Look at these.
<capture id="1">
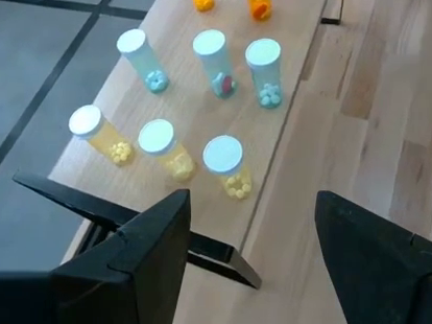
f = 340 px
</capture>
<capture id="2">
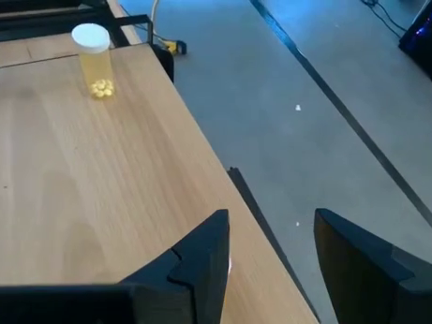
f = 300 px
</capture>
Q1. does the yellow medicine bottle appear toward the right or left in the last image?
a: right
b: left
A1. b

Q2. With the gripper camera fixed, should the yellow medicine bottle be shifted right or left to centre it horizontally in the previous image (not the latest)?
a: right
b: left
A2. a

